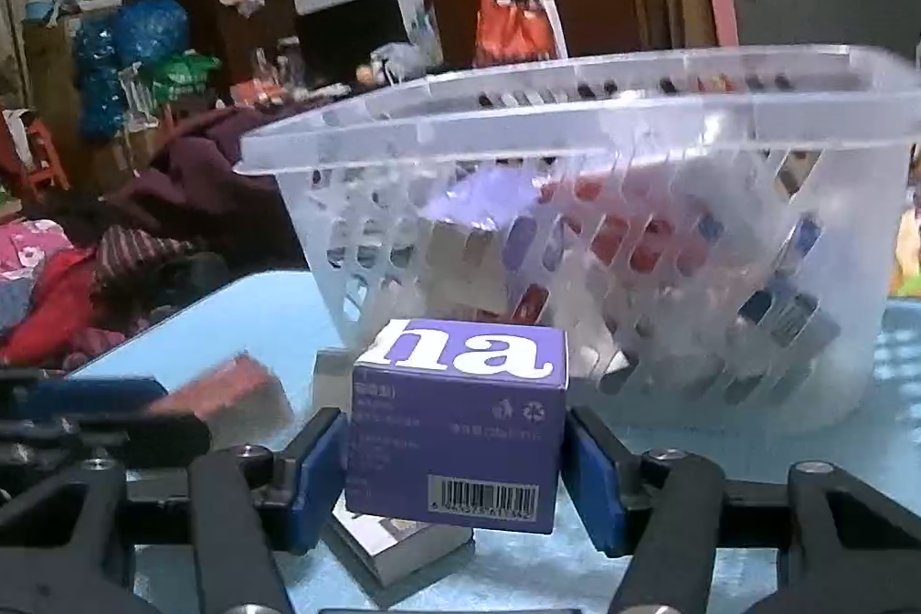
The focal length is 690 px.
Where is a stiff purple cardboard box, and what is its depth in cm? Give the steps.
Pixel: (455, 407)
Endpoints: (351, 413), (563, 432)
Size in pixels = √((563 - 351)² + (432 - 413)²) = 213 px
Real size ≈ 3.8 cm
Distance = focal length × real size / size in pixels = 690 × 3.8 / 213 = 12.3 cm
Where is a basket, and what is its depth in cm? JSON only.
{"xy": [699, 214], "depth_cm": 21.4}
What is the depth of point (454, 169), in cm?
24.3
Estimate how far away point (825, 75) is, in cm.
31.4
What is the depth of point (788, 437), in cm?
23.4
